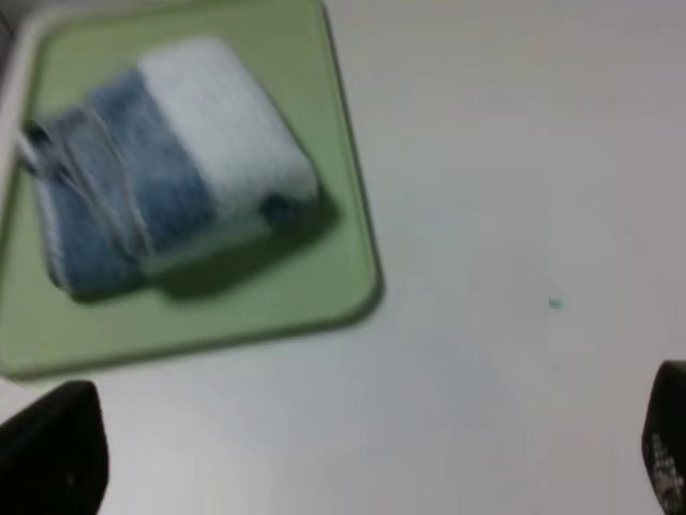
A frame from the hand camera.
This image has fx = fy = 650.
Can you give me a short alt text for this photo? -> A blue and white cloth bundle rests on a green tray on a pale surface, with dark gripper tips at the lower edges.
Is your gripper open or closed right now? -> My gripper is open, with its two fingers far apart.
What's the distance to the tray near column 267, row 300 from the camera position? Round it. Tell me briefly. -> The depth is 42 centimetres.
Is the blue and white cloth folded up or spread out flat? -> Folded up
